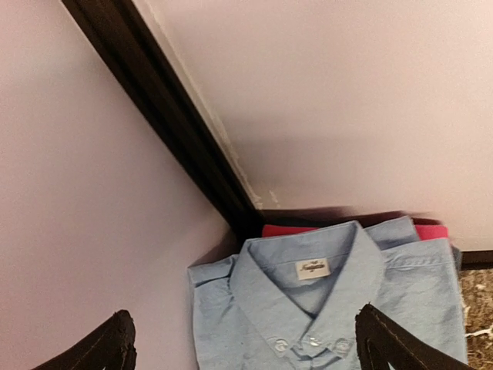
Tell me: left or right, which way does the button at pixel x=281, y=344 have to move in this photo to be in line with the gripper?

Left

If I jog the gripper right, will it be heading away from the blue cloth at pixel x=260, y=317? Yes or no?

No

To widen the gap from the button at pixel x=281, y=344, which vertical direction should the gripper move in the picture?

Up

